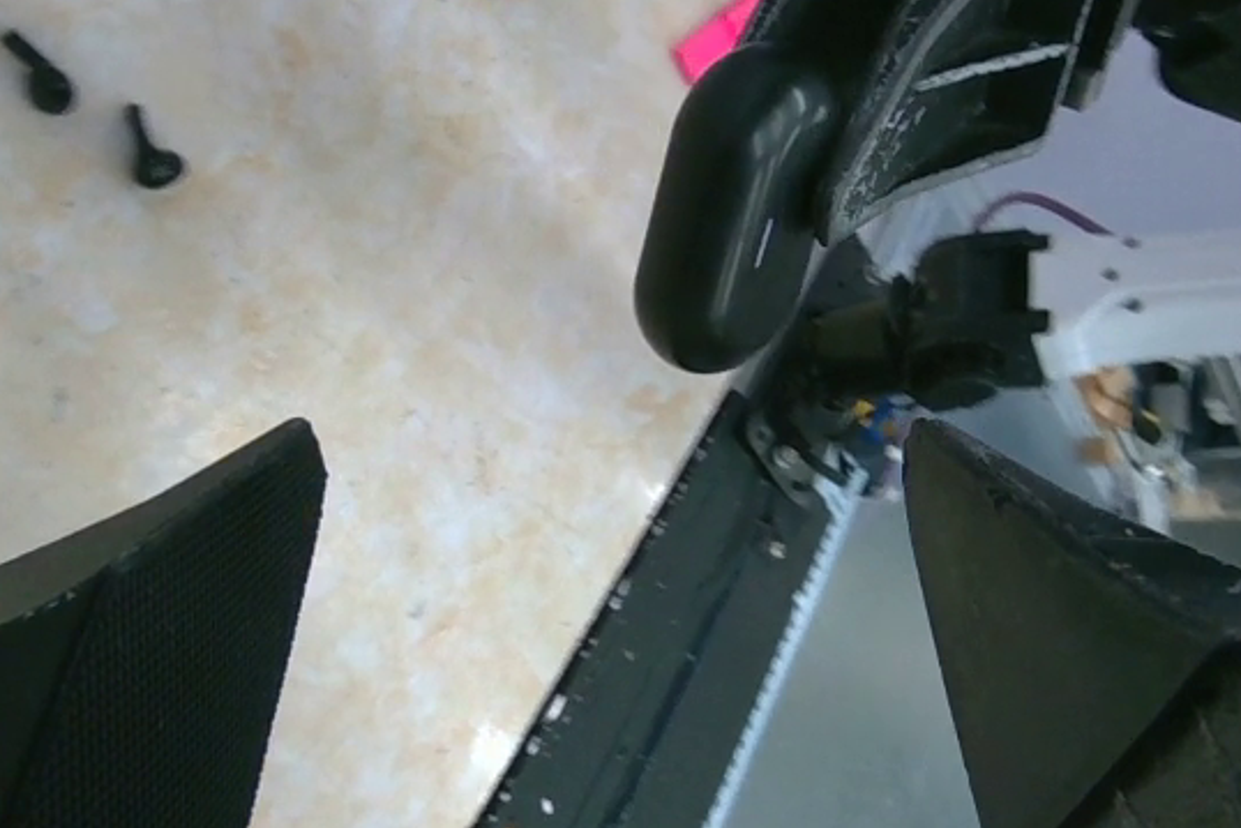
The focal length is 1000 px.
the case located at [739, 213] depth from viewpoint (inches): 7
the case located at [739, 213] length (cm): 6
